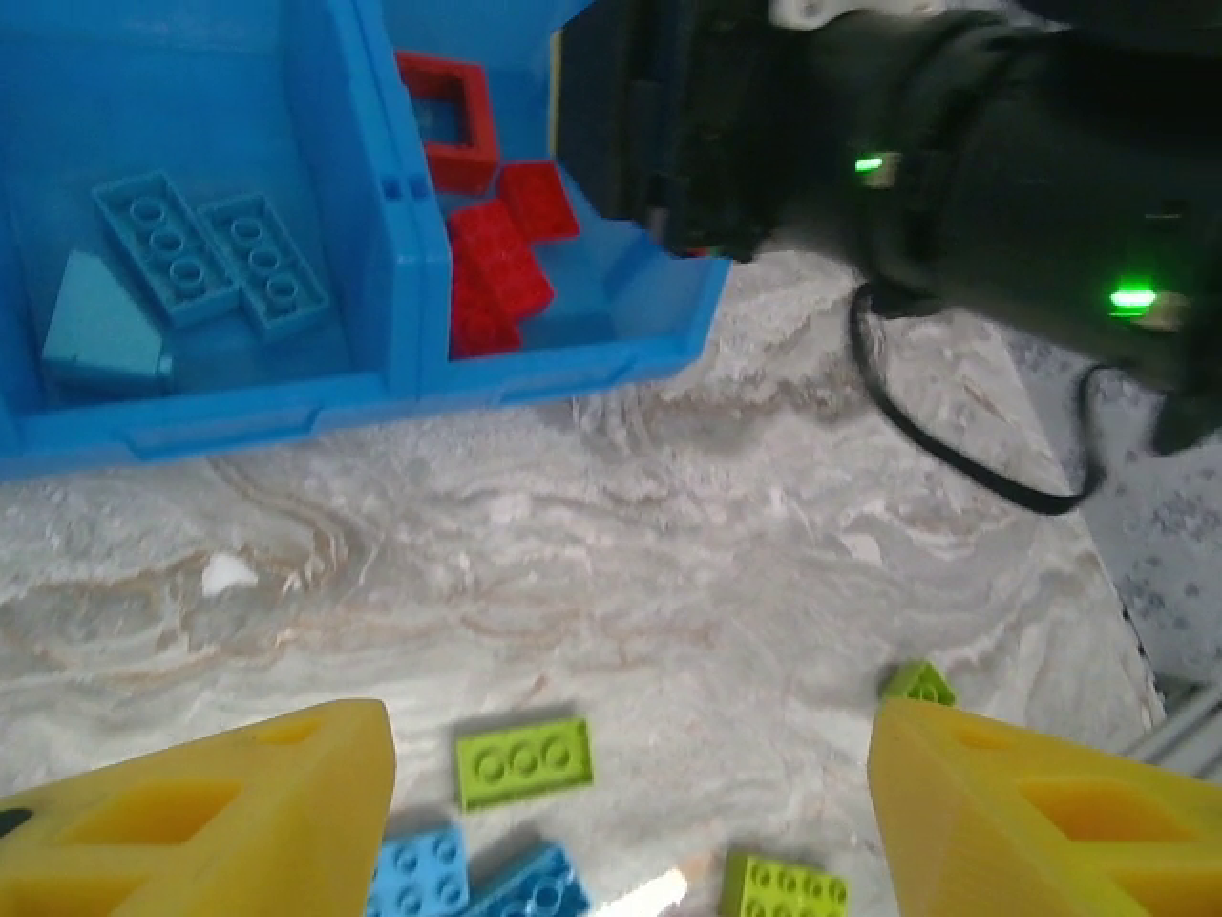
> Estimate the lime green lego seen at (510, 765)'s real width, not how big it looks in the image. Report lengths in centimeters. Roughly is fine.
3
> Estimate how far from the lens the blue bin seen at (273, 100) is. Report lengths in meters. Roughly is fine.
0.39
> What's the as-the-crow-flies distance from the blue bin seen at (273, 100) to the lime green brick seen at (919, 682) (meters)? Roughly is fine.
0.49
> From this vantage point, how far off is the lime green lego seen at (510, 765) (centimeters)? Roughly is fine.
34
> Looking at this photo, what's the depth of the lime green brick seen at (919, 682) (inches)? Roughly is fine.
18
